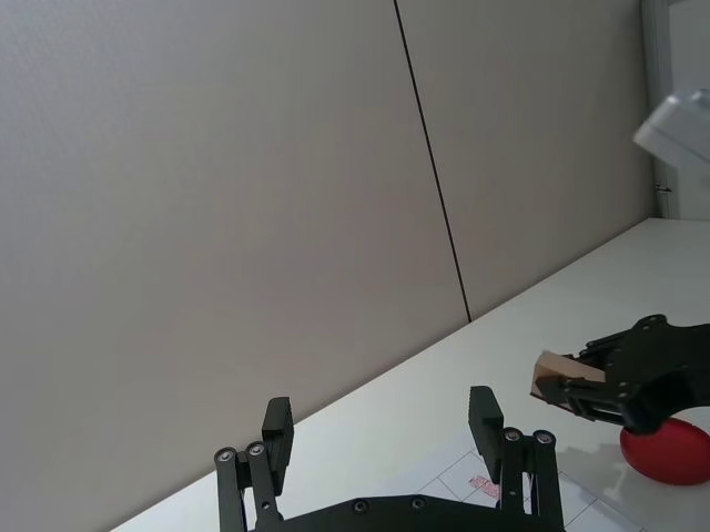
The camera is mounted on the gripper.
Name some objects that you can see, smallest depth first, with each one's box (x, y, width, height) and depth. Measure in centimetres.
red bowl: [620, 418, 90, 67], 32.3 cm
white paper sheet: [375, 430, 267, 102], 36.6 cm

